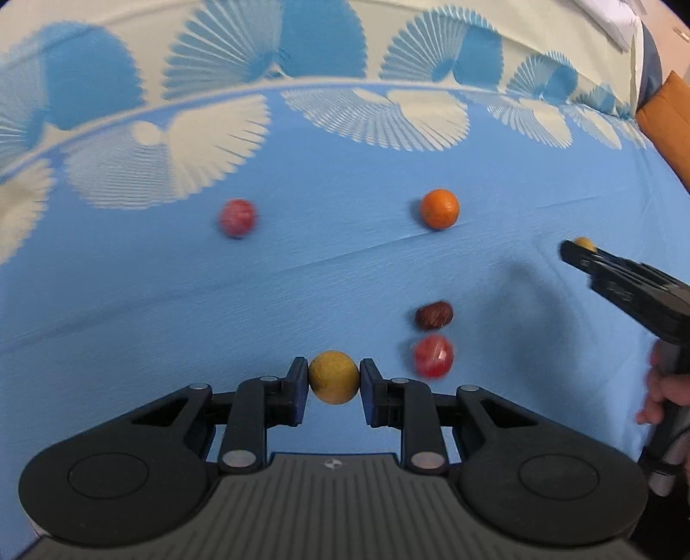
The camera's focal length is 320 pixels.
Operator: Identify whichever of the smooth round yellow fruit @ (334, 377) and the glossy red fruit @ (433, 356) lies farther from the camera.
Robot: The farther one is the glossy red fruit.
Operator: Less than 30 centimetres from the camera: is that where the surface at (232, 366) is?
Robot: yes
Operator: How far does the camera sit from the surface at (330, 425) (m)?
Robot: About 0.200 metres from the camera.
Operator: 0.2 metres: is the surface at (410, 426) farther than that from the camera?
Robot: no
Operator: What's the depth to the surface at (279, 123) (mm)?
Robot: It's roughly 337 millimetres from the lens.
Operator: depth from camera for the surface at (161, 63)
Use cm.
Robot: The depth is 26.2 centimetres.
